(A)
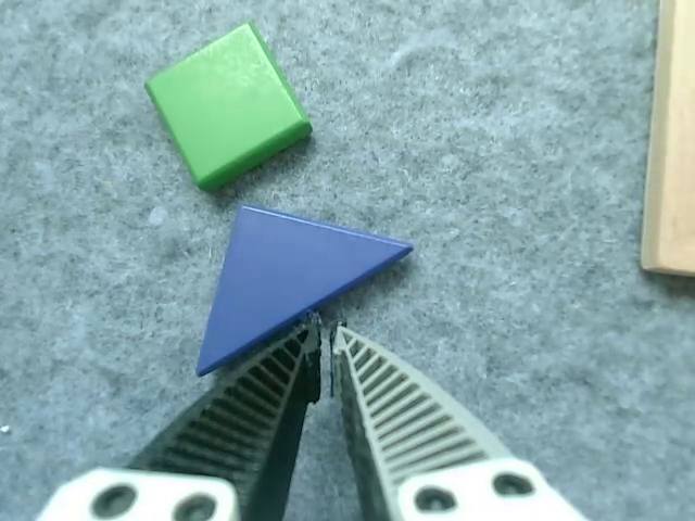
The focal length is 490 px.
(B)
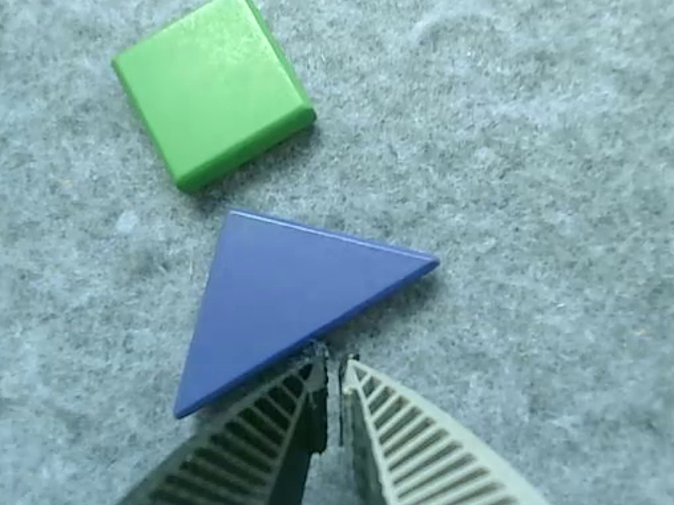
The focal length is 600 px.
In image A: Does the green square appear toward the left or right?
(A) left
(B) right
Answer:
(A) left
